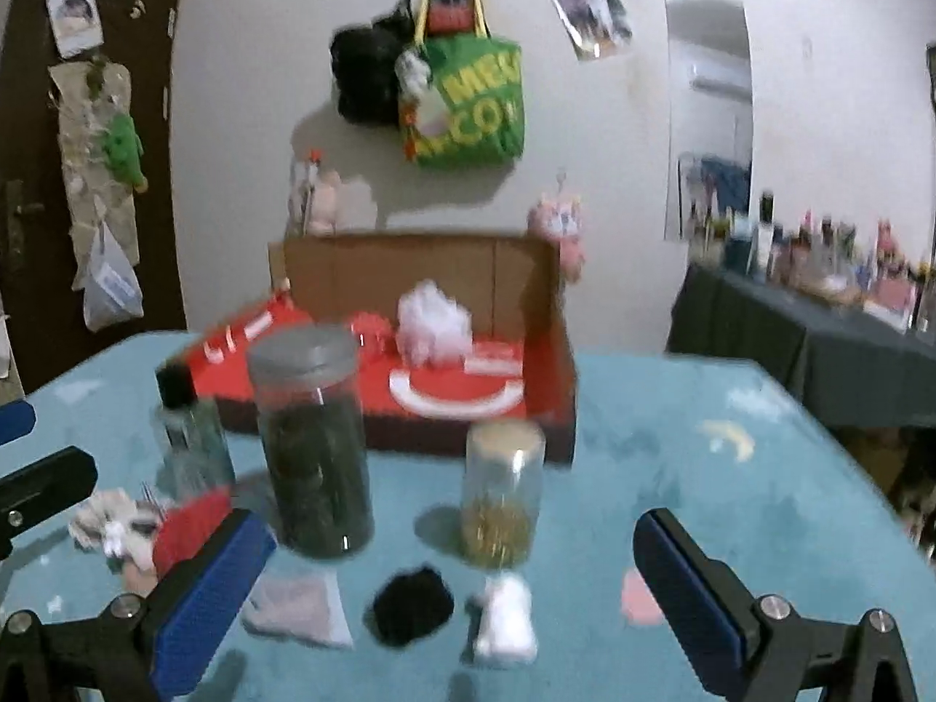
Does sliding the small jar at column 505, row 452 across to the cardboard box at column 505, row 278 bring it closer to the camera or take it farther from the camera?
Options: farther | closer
farther
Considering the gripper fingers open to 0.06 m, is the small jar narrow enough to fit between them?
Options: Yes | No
Yes
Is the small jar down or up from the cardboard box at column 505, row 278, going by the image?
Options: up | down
down
